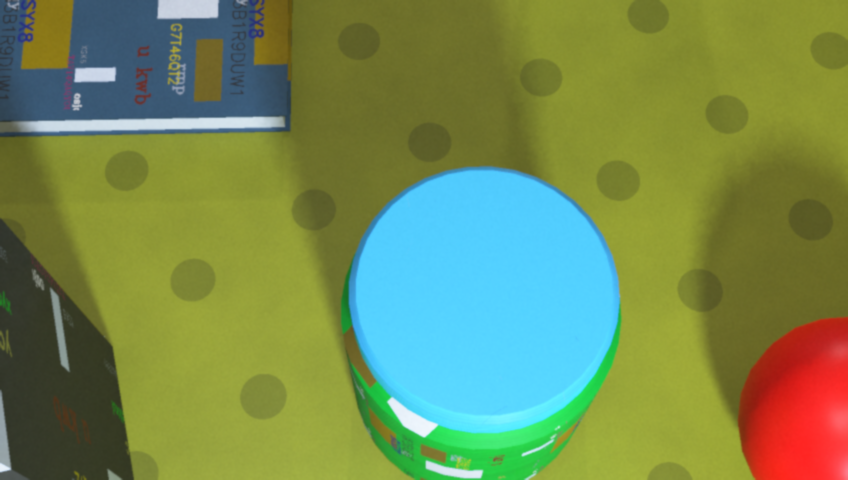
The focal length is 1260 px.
farther item, the spot at pixel (x=787, y=280) vs the jar near (x=479, y=324): spot at pixel (x=787, y=280)
the spot at pixel (x=839, y=35) distance from lens (centimetres): 49.6
distance camera to the spot at pixel (x=405, y=469) (centimetres): 42.1
